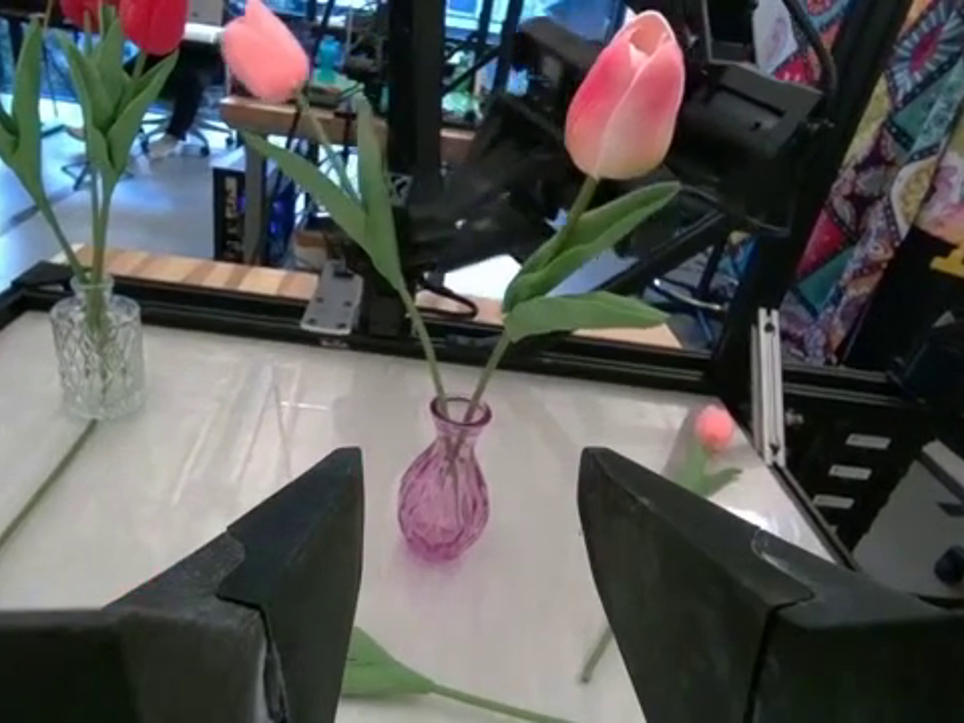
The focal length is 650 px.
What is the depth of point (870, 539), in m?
1.79
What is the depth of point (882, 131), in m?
2.38
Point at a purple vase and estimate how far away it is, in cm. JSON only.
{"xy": [442, 503], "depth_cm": 39.9}
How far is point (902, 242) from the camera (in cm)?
226.8
